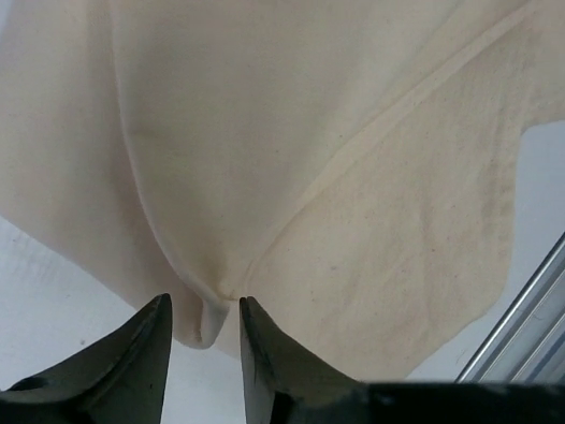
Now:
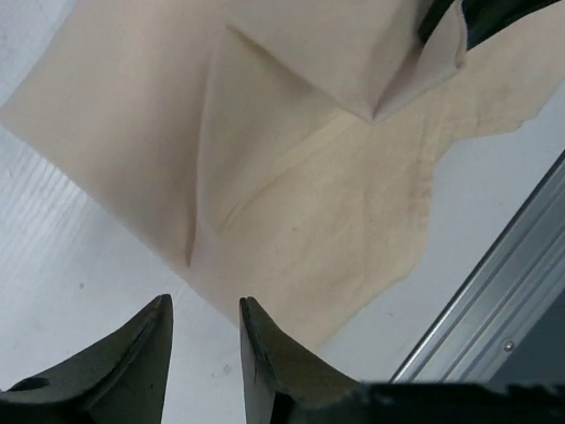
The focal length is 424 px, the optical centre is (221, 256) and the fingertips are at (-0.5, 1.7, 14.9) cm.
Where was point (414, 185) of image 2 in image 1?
[489, 198]
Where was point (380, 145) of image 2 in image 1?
[440, 146]
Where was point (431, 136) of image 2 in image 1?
[510, 129]
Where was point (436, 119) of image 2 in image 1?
[517, 104]
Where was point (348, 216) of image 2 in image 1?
[402, 246]
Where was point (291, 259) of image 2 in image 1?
[332, 305]
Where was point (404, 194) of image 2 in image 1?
[476, 212]
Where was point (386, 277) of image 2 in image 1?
[458, 322]
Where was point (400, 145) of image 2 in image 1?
[467, 144]
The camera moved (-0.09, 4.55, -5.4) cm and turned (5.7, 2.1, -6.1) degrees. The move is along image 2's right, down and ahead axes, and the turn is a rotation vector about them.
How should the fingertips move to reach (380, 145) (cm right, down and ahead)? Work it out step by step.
In image 1: (440, 146)
Lens distortion: small
With the camera's turn undone = (440, 146) rotated by (-5.7, -2.1, 6.1) degrees = (425, 214)
Shift in y = 214 - 145 = 69 px
Pixels from centre = 214 - 256 = -42 px
Depth = (focal length * move down - pixels from centre * move ahead) / shift = (424 * 4.55 - (-42) * (-5.4)) / 69 = (1929.2 - 226.8) / 69 = 1702.4 / 69 = 24.7 cm
Right of the camera = (x - centre x) * depth / focal length = (380 - 221) * 24.7 / 424 = 9.3 cm
Down from the camera = (y - centre y) * depth / focal length = (145 - 256) * 24.7 / 424 = -6.5 cm
From the fingertips = (right, down, depth) - fingertips = (9.3, -6.5, 24.7) - (-0.5, 1.7, 14.9) = (9.8, -8.2, 9.8) cm
Between the fingers? no
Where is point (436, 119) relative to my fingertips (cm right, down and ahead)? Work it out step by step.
In image 1: (517, 104)
Lens distortion: small
With the camera's turn undone = (517, 104) rotated by (-5.7, -2.1, 6.1) degrees = (499, 183)
Shift in y = 183 - 119 = 64 px
Pixels from centre = 183 - 256 = -73 px
Depth = (focal length * move down - pixels from centre * move ahead) / shift = (424 * 4.55 - (-73) * (-5.4)) / 64 = (1929.2 - 394.2) / 64 = 1535 / 64 = 24.0 cm
Right of the camera: about 12.3 cm
Down from the camera: about -7.9 cm
From the fingertips = (right, down, depth) - fingertips = (12.3, -7.9, 24.0) - (-0.5, 1.7, 14.9) = (12.8, -9.6, 9.1) cm
Between the fingers? no
